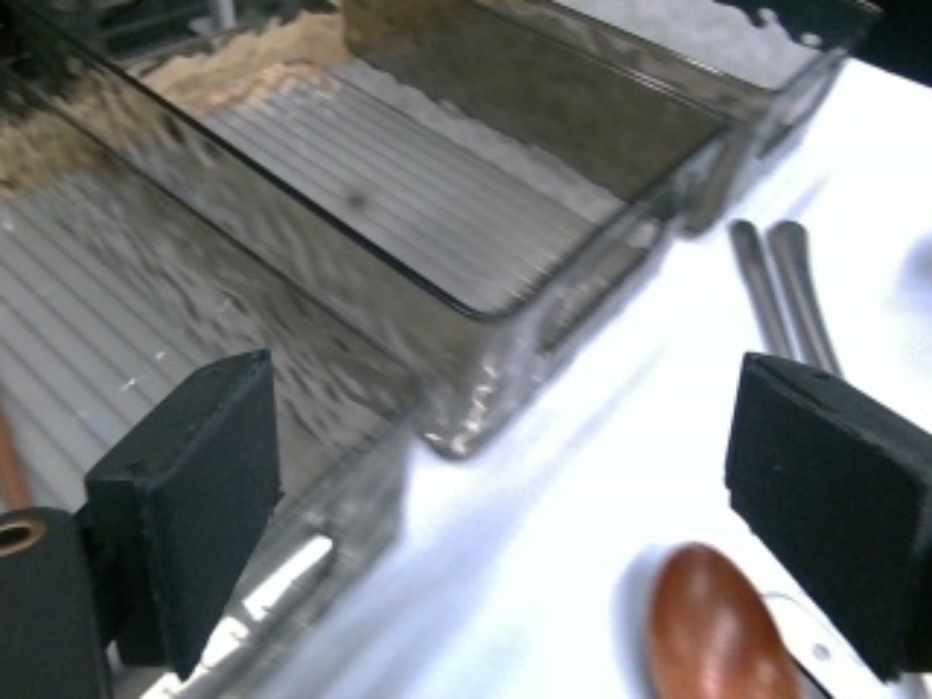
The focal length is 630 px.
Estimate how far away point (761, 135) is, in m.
0.281
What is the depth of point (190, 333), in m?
0.240
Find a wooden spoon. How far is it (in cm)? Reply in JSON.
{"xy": [717, 650], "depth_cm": 17.8}
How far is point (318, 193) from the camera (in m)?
0.308
